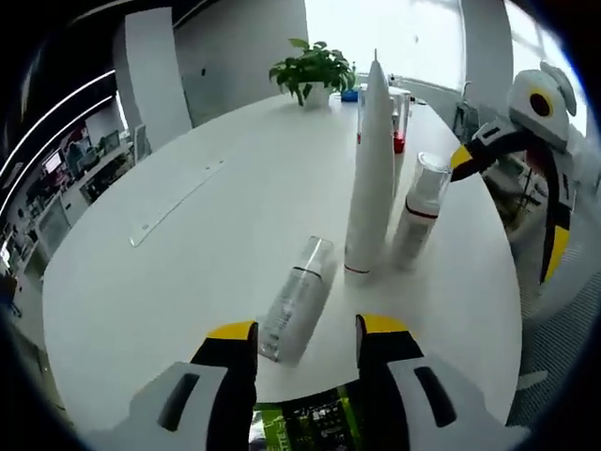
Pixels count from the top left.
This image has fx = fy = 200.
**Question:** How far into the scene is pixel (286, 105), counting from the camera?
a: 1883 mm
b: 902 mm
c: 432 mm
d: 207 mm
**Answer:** b

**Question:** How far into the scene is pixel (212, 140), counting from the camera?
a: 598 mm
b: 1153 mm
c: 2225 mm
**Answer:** a

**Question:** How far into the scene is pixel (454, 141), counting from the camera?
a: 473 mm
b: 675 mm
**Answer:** a

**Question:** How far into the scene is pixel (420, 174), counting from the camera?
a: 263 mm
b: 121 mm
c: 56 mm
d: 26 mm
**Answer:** b

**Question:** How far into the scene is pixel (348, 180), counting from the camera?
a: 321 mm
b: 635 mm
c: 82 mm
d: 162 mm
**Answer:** a

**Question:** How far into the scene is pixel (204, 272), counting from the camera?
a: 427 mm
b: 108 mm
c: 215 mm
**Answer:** c

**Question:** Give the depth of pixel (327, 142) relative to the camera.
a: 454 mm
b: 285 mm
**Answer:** a

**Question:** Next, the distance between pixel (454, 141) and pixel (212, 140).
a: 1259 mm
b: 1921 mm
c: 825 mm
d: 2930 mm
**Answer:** c

